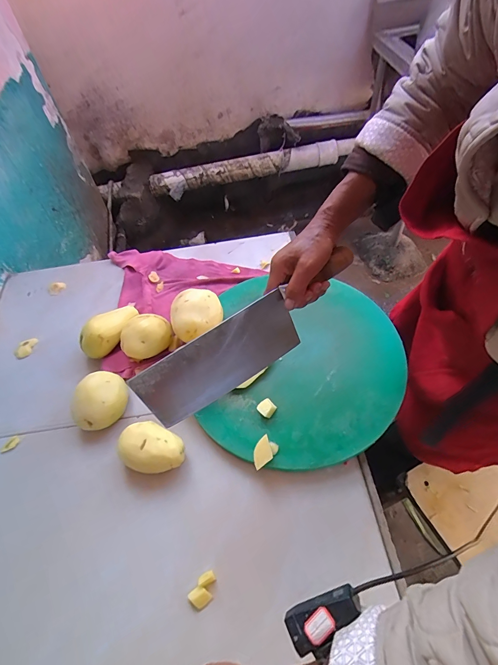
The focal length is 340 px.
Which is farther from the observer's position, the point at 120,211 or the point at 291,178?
the point at 291,178

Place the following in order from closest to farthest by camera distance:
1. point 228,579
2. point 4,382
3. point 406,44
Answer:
point 228,579 → point 4,382 → point 406,44

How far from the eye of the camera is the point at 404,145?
379mm

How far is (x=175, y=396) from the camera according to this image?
1.487ft

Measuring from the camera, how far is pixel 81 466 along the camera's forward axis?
1.913 ft

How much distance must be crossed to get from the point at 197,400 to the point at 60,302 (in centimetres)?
53.4

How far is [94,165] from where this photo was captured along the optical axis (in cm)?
177.8

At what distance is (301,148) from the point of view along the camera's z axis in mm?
1660

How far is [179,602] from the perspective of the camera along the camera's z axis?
1.545 ft

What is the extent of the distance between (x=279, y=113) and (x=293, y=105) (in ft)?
0.229

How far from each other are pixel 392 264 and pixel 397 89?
1.321m

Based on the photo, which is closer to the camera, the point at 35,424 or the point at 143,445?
the point at 143,445

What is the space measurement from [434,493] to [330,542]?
0.375 meters

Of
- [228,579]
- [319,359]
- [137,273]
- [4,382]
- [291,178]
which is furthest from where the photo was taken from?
[291,178]

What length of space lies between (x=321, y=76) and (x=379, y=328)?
141.3cm

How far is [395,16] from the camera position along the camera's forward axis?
1.279m

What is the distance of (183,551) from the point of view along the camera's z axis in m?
0.504

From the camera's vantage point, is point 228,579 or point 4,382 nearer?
point 228,579

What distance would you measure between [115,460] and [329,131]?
1.704 metres

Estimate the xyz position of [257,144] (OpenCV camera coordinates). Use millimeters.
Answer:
(43, -935, 1674)

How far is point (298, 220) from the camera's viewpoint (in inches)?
75.32

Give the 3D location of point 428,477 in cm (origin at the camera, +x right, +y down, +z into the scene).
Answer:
(40.2, 32.4, 75.5)

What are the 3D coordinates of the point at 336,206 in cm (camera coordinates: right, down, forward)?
(10.9, -15.8, 42.1)
